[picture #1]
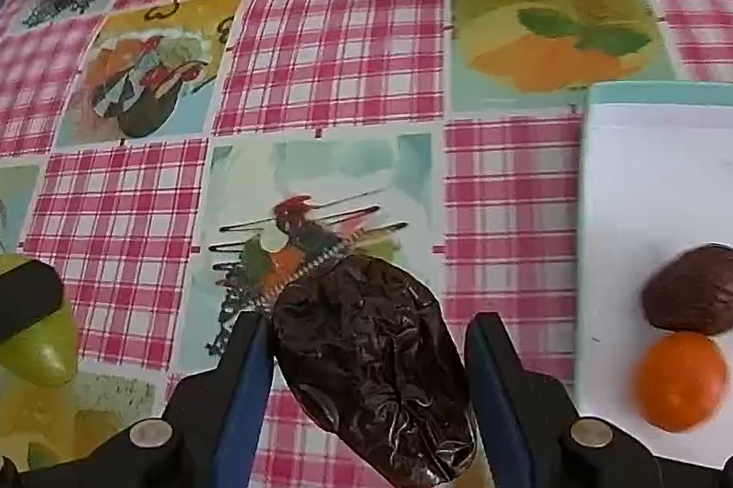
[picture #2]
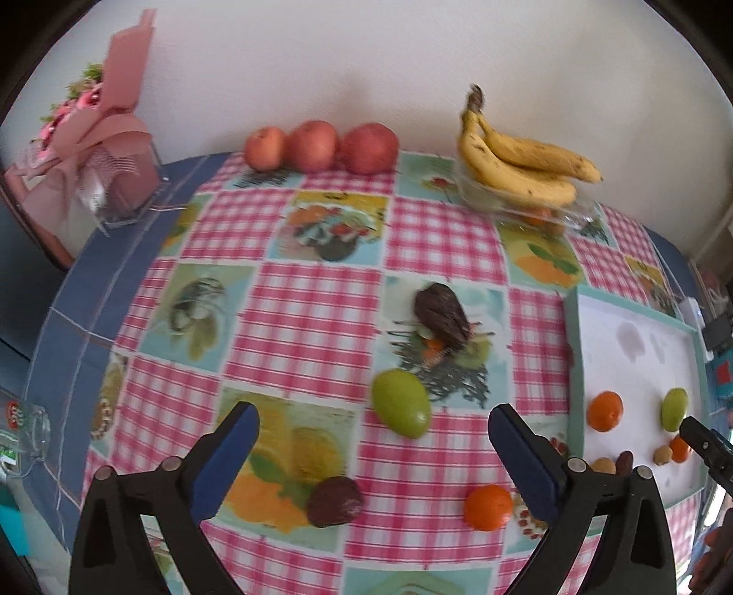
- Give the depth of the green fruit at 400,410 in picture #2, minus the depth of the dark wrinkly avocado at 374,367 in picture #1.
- 6.9 cm
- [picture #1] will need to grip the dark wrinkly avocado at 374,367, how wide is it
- 3.4 cm
